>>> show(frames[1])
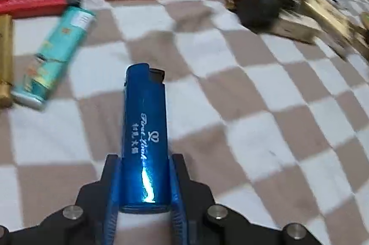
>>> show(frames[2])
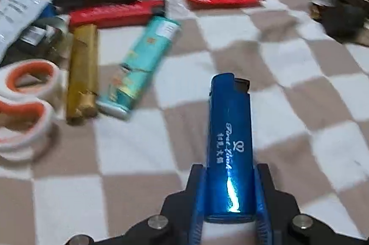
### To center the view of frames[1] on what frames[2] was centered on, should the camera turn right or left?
left

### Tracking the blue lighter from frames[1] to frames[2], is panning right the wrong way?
no

